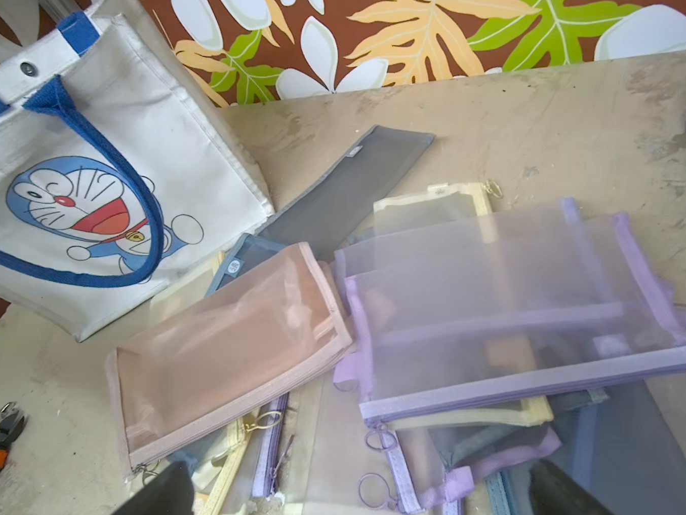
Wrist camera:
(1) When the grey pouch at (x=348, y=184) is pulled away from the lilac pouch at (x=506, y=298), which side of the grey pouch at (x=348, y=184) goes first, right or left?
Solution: left
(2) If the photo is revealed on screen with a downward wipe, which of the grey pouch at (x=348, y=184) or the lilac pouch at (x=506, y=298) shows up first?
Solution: the grey pouch
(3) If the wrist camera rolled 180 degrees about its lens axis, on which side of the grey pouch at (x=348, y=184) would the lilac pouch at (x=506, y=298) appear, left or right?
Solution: left
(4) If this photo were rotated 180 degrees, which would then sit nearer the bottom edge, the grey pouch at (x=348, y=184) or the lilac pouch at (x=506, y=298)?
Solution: the grey pouch
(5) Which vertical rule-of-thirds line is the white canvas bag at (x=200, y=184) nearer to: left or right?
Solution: left
